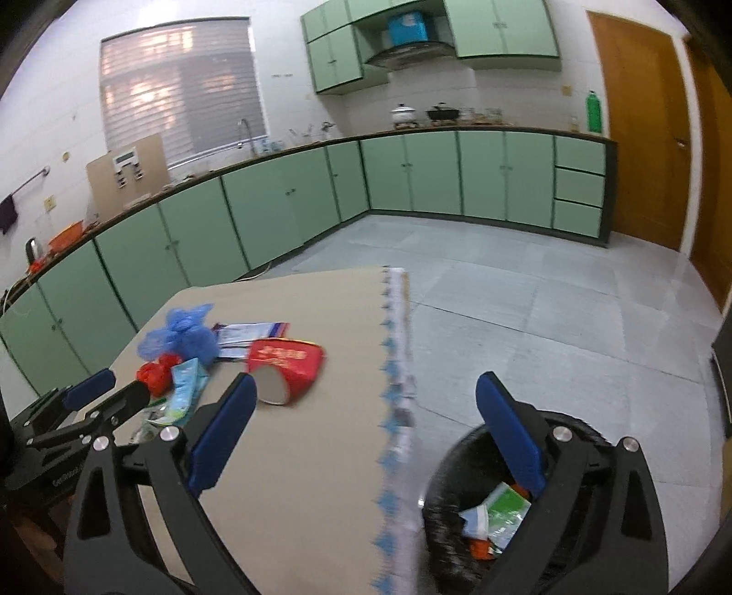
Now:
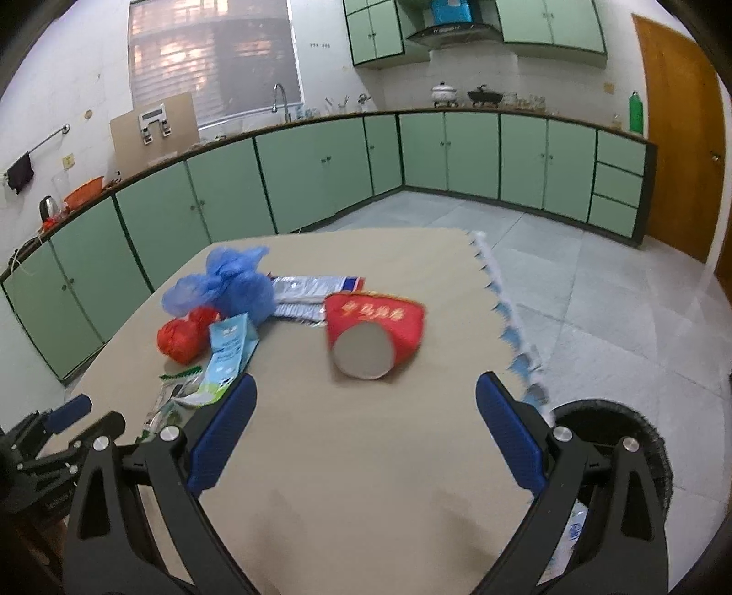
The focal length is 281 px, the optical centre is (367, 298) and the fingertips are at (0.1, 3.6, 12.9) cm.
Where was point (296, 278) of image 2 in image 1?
[238, 325]
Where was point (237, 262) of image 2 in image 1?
[187, 319]
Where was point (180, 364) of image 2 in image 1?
[153, 396]
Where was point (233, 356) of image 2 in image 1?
[188, 390]
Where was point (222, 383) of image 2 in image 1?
[181, 409]
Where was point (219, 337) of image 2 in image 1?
[179, 376]
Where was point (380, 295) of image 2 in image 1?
[289, 340]
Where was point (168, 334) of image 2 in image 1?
[144, 374]
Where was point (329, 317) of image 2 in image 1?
[249, 359]
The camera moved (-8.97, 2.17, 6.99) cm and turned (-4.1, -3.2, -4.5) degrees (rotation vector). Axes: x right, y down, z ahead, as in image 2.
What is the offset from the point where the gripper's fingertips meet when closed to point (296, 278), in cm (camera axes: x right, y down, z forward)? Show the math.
In image 1: (238, 325)
Lens distortion: too large to triangulate
Estimated depth: about 34.0 cm
Right of the camera: about -8.8 cm
Down from the camera: about -2.5 cm
Offset = (right, down, depth) - fingertips = (-8.8, -2.5, 34.0) - (0.1, 3.6, 12.9) = (-8.9, -6.1, 21.1) cm
If I closed now, would that point be between the fingertips? no
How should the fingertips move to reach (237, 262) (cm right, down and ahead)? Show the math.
In image 1: (187, 319)
Lens distortion: too large to triangulate
Estimated depth: about 25.0 cm
Right of the camera: about -12.6 cm
Down from the camera: about -3.6 cm
Offset = (right, down, depth) - fingertips = (-12.6, -3.6, 25.0) - (0.1, 3.6, 12.9) = (-12.7, -7.2, 12.1) cm
If I closed now, would that point be between the fingertips? no
